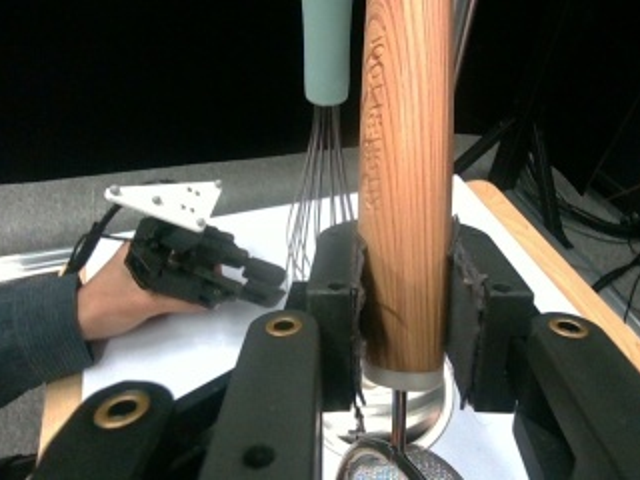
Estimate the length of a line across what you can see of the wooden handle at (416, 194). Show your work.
Real size ~ 2.0 cm
Opposite edges: (360, 193), (450, 195)
Size in the image = sqrt((450 - 360)**2 + (195 - 193)**2) = 90 px
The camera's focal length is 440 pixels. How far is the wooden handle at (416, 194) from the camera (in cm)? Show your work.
Depth = focal length * real size / size in the image = 440 * 2.0 / 90 = 9.8 cm
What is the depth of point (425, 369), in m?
0.096
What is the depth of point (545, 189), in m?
1.469
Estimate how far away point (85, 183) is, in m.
1.541
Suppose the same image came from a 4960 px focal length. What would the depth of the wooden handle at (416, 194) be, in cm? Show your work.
Depth = focal length * real size / size in the image = 4960 * 2.0 / 90 = 110.2 cm
